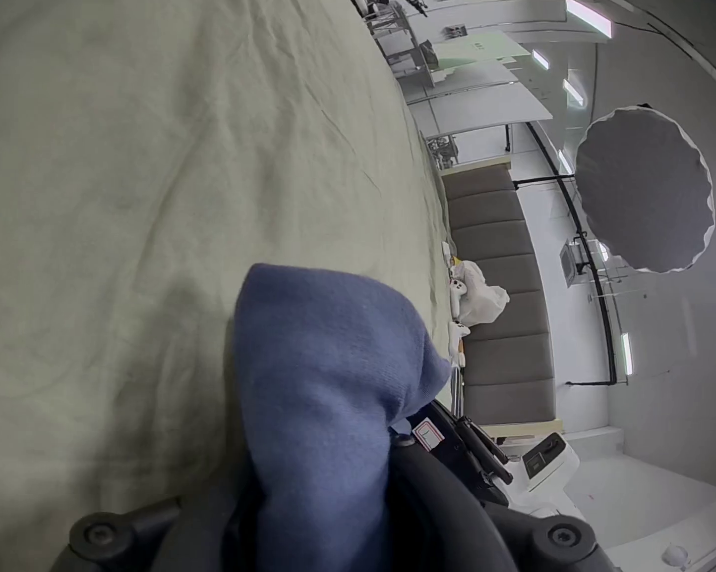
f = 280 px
Of pixel (482, 115) and pixel (455, 306), the more distant from the viewpoint is pixel (482, 115).
Of pixel (231, 219) and pixel (304, 368), nearest the camera position is pixel (304, 368).
Comparing pixel (159, 147) with pixel (488, 374), the object at greater depth is pixel (488, 374).
Pixel (167, 308) has a depth from the camera of 7.4 centimeters.
Taking depth into account, pixel (231, 219) and pixel (167, 308) are 4.7 centimeters apart.
